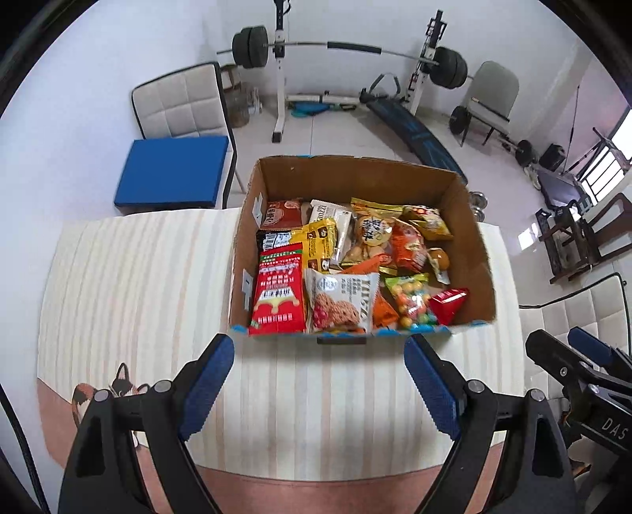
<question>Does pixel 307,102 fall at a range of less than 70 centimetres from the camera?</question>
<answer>No</answer>
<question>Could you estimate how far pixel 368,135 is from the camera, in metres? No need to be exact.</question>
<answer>1.43 metres from the camera.</answer>
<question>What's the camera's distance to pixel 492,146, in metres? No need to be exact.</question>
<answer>Estimated at 1.56 metres.</answer>
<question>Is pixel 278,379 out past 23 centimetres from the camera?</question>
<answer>Yes</answer>
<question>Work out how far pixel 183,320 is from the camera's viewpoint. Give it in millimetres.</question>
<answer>Estimated at 321 millimetres.</answer>
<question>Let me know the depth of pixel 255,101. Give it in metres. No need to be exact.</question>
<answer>Its depth is about 1.35 metres.</answer>
